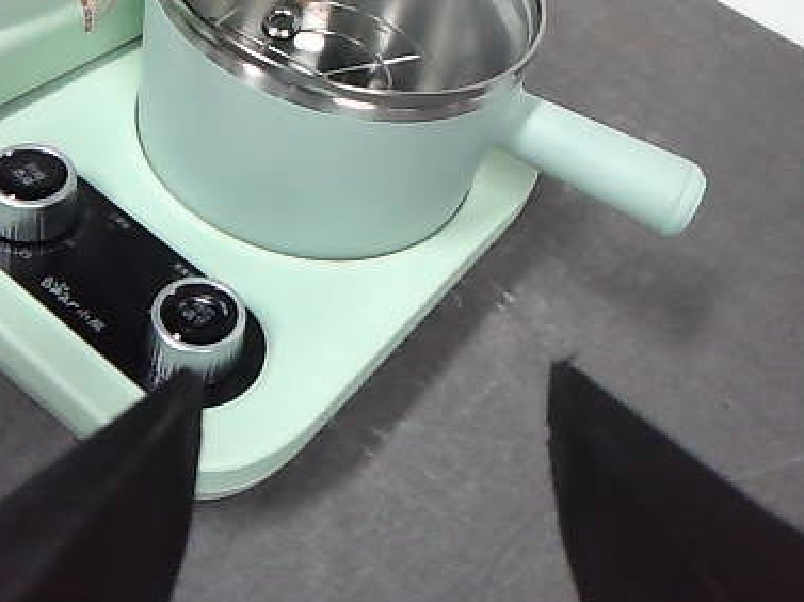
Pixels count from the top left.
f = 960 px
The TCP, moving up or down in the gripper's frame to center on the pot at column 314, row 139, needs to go 4 cm down.
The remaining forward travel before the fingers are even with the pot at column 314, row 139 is 22 cm.
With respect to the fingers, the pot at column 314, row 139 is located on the left.
